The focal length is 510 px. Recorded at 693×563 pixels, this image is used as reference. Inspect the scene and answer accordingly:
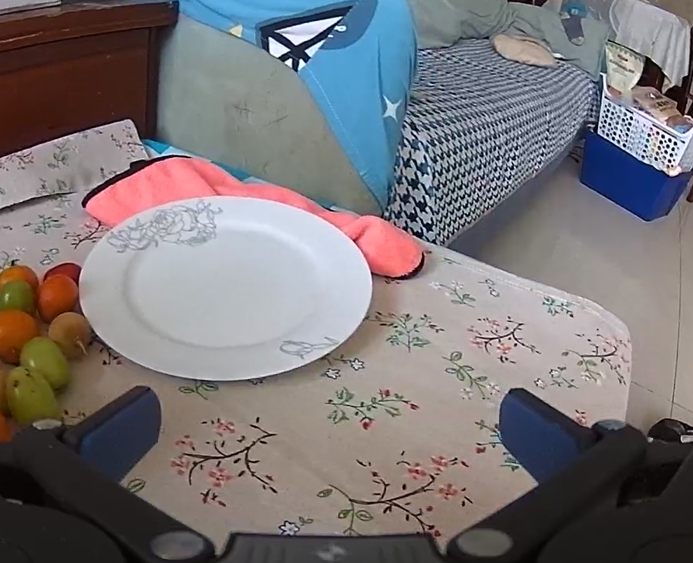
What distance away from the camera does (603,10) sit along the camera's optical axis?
1.951 m

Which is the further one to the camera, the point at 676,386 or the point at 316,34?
the point at 676,386

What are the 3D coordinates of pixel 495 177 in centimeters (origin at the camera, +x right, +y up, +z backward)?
(27.5, 19.0, -91.9)

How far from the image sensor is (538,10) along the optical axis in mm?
1697

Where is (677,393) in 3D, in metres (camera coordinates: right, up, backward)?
(0.651, -0.222, -0.858)

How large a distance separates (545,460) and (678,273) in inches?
59.00

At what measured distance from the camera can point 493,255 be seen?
120.4 cm

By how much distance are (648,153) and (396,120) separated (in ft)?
4.558

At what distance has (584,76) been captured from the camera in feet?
5.315

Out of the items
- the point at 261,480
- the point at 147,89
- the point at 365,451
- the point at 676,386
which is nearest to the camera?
the point at 261,480

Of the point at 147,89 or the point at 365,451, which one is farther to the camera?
the point at 147,89

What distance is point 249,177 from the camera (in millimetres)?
566

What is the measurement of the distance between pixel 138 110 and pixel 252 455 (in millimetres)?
490

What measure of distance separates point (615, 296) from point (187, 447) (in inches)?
44.99

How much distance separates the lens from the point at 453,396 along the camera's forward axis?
1.039ft

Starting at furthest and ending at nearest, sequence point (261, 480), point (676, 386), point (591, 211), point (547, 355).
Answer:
point (591, 211)
point (676, 386)
point (547, 355)
point (261, 480)

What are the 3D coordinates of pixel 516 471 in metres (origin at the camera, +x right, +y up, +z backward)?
(0.097, -0.108, -0.272)

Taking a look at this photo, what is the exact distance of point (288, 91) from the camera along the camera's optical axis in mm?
505

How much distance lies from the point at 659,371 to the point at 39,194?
1.077m

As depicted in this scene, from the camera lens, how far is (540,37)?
167.0cm

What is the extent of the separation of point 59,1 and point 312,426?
527 mm

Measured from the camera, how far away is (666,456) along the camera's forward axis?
7.6 cm

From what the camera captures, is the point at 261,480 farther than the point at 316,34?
No
